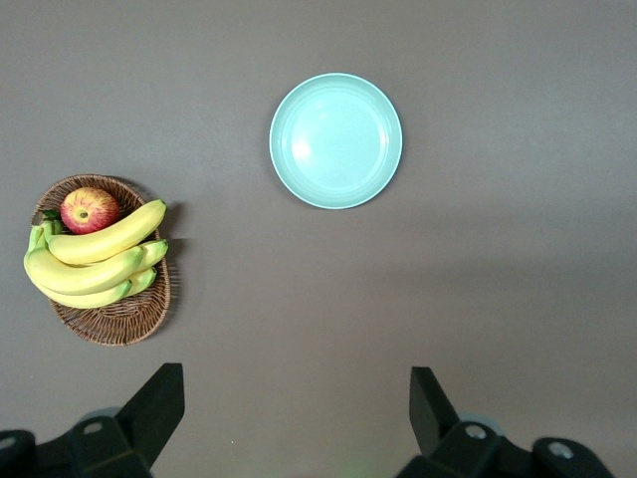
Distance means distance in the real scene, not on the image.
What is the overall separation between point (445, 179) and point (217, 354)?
47.9cm

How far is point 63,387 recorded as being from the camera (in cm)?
68.6

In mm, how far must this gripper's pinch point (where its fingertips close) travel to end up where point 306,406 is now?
563

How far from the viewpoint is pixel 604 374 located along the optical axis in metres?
0.657

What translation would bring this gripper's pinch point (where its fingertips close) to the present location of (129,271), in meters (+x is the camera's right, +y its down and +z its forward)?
(-0.266, -0.022, 0.389)

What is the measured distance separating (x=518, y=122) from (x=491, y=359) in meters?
0.391

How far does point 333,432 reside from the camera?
687 mm

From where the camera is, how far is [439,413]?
0.379 ft

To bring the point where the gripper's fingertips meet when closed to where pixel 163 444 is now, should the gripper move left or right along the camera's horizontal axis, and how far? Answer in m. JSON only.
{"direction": "left", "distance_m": 0.044}

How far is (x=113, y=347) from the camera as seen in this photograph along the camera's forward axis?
670 millimetres

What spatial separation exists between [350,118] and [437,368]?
17.38 inches

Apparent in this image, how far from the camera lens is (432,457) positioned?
0.089 meters

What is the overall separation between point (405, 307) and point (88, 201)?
515 millimetres

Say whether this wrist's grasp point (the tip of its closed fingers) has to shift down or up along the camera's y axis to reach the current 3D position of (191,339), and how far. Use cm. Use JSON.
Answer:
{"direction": "down", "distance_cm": 10.3}

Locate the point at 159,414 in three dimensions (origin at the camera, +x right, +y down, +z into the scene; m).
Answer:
(-0.054, 0.057, 0.128)

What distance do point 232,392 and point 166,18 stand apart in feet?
2.022

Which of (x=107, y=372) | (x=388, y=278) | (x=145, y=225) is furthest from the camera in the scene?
(x=107, y=372)

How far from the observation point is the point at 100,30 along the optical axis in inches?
22.87

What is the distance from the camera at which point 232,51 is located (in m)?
0.582

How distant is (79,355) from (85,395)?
0.079 meters

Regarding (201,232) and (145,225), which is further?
(201,232)

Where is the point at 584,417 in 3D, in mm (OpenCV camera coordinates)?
(461, 306, 671)

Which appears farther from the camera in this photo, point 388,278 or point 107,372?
point 107,372

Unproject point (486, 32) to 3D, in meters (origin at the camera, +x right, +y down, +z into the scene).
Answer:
(0.246, -0.315, 0.570)

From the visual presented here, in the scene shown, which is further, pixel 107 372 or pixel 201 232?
pixel 107 372

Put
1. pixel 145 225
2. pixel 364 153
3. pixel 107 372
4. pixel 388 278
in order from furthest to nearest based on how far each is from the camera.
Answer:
pixel 107 372 > pixel 388 278 > pixel 364 153 > pixel 145 225

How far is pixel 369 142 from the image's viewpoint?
593mm
